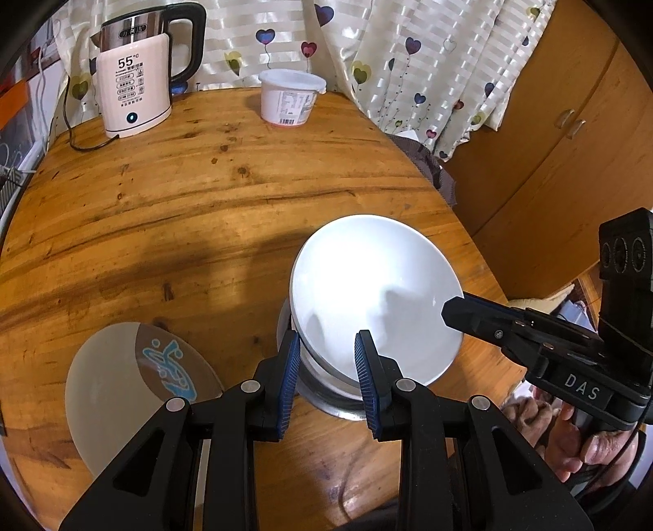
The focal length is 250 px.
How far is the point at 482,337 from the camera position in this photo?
0.119m

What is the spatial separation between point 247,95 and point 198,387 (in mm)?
563

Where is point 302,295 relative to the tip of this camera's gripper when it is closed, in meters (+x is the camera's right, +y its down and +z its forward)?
(-0.012, -0.023, 0.007)

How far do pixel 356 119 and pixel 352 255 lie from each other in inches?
17.85

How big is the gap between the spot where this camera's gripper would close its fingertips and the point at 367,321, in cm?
5.0

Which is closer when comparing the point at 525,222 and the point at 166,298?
the point at 166,298

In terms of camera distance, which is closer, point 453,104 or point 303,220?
point 303,220

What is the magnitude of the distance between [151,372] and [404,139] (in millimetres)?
873

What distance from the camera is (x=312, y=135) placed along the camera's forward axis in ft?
1.278

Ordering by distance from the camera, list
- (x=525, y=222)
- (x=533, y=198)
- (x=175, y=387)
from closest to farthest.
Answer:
1. (x=175, y=387)
2. (x=533, y=198)
3. (x=525, y=222)

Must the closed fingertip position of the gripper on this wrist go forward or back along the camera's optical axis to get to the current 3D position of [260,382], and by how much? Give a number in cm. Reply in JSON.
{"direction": "back", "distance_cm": 4.7}

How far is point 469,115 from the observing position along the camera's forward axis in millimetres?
668

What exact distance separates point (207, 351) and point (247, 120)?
0.388m

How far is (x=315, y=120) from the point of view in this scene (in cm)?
42.6

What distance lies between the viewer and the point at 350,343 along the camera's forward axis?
0.503 feet

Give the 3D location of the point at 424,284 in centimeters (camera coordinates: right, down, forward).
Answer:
(7.1, 0.8, 16.9)

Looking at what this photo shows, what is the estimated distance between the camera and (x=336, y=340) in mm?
147

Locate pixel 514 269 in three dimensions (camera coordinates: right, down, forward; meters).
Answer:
(0.770, -0.017, 0.808)

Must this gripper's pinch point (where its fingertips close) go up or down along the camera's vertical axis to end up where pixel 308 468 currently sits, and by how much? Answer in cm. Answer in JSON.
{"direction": "down", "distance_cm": 12.5}

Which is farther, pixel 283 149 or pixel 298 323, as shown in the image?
pixel 283 149

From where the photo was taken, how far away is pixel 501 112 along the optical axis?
2.035 ft

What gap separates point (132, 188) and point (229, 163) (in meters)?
0.142

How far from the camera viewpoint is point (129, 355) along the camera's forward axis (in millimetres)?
141

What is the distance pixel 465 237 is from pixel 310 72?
1.910ft

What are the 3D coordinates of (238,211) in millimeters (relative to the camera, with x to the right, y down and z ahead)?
(-98, -71, 267)

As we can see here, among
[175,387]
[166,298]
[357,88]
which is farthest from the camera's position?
[357,88]

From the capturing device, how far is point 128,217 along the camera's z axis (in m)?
0.223
